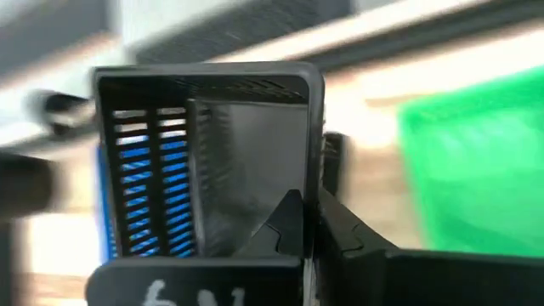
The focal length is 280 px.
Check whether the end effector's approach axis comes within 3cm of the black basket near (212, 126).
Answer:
No
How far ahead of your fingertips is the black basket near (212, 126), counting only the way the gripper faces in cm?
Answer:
5.0cm
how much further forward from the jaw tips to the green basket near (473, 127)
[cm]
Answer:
11.6cm
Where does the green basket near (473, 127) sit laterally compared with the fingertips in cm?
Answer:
Right 14.8cm
